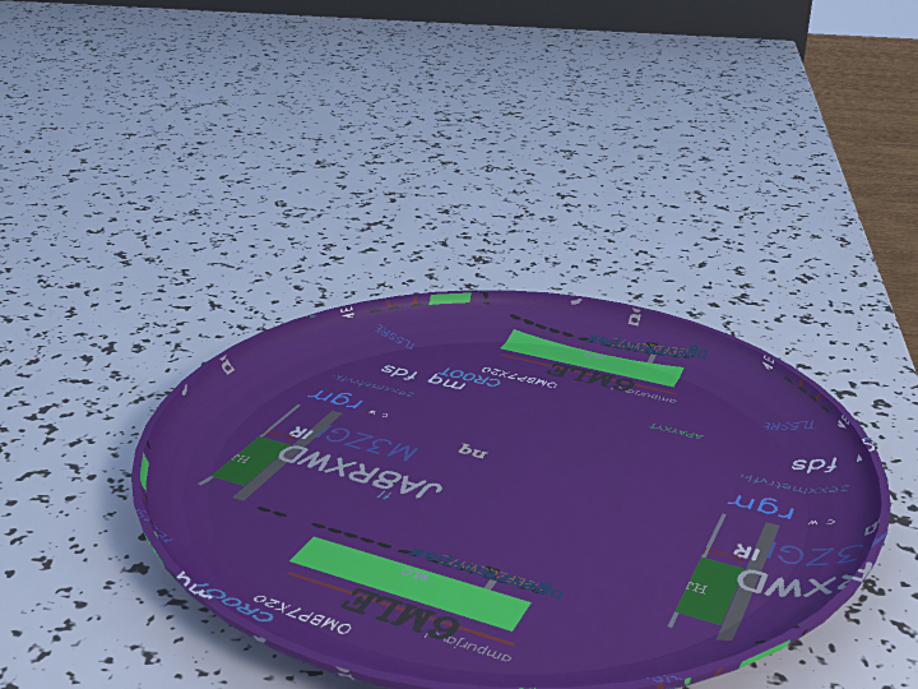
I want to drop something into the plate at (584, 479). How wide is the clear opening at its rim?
~10.0 inches

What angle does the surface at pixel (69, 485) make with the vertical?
~90°

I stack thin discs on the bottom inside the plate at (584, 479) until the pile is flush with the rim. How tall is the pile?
~0.6 inches

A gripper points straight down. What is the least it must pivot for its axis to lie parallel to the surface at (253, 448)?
~90°

